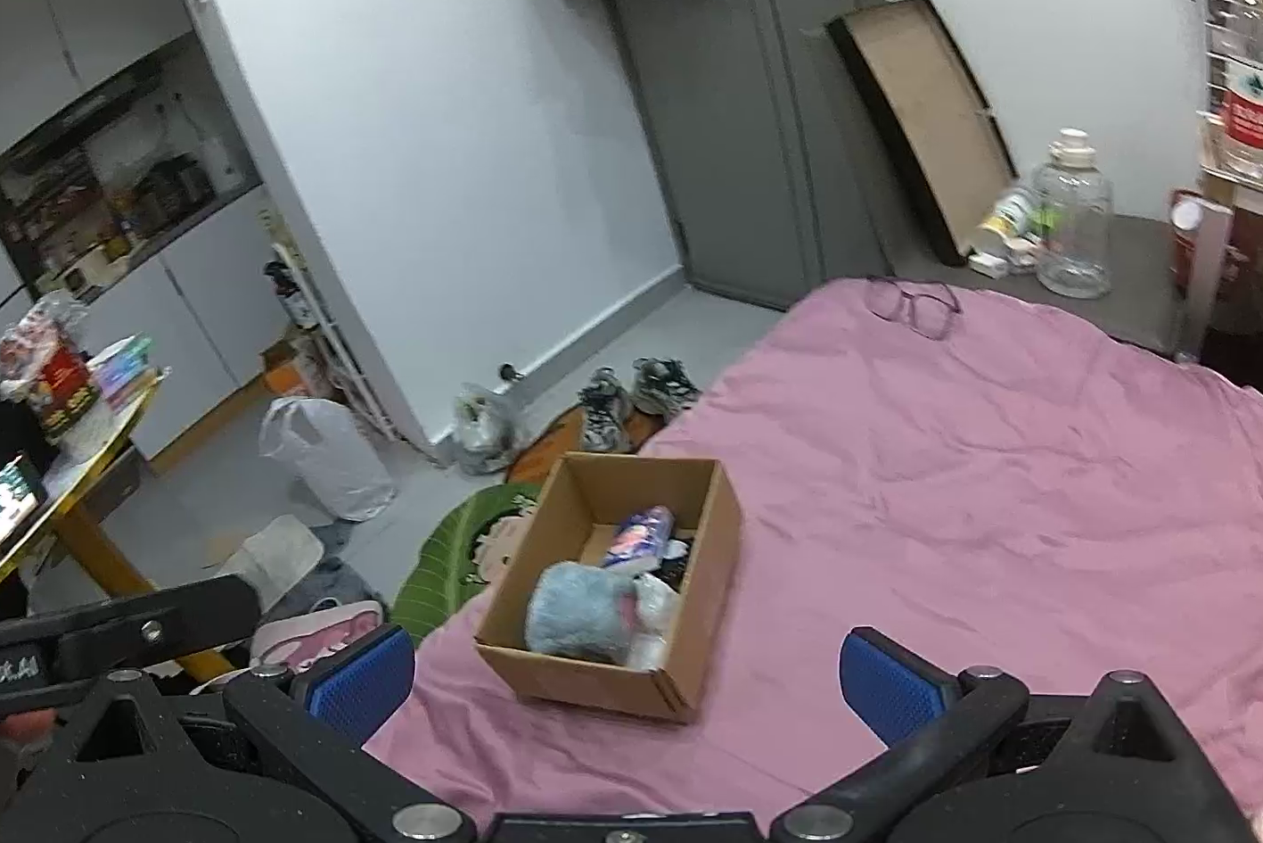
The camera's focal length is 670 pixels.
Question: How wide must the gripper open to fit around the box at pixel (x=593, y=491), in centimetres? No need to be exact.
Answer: 18 cm.

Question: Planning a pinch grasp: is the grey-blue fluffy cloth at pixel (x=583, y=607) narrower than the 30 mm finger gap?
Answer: No.

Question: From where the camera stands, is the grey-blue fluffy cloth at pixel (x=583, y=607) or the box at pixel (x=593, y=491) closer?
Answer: The grey-blue fluffy cloth.

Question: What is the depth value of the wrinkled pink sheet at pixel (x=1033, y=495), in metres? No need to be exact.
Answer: 0.53 m.

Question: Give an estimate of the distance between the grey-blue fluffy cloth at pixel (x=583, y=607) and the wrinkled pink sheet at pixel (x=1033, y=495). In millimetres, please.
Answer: 412 mm.

